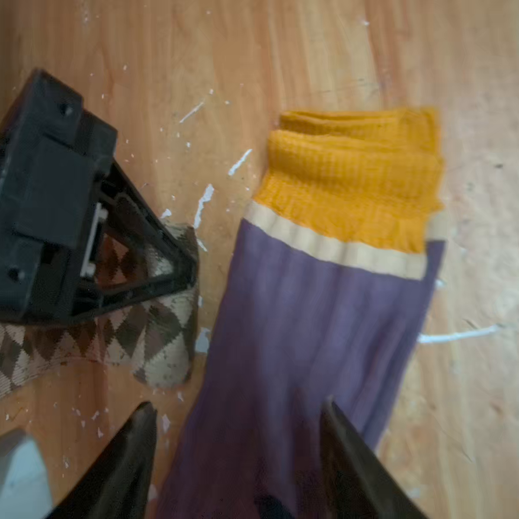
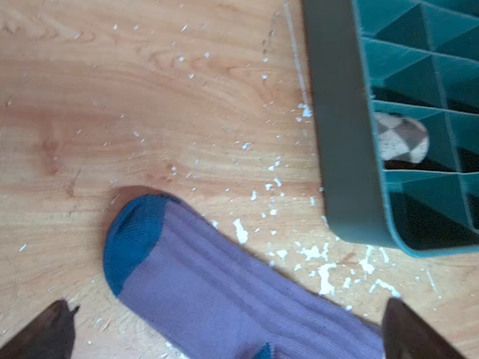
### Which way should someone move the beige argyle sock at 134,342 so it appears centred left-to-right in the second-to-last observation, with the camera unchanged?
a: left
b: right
b: right

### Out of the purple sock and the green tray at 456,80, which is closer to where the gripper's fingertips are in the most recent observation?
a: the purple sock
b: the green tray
a: the purple sock

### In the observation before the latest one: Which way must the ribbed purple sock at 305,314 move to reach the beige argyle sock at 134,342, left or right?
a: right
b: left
b: left

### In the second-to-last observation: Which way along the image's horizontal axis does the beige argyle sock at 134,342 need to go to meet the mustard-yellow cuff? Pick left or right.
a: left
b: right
b: right

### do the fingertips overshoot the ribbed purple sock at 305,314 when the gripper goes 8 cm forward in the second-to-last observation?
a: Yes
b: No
a: Yes

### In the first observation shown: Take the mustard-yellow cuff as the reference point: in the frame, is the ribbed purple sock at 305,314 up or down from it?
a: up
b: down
b: down

